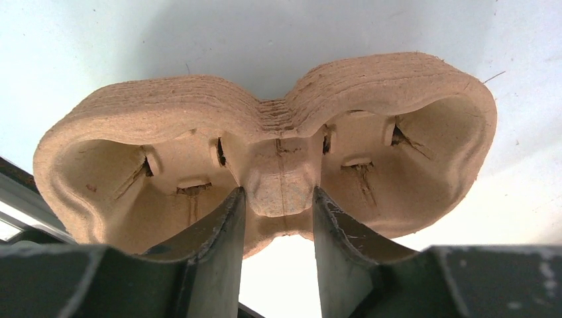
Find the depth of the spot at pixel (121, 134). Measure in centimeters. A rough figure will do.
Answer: The spot at pixel (121, 134) sits about 11 cm away.
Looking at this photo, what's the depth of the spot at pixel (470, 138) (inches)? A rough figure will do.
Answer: It's roughly 6 in from the lens.
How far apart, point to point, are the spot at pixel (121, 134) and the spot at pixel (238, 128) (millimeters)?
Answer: Best guess: 46 mm.
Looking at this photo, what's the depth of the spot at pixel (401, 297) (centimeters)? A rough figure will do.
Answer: Close to 4 cm.
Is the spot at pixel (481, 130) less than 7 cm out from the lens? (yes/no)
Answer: no
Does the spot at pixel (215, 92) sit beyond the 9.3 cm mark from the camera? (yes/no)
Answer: yes
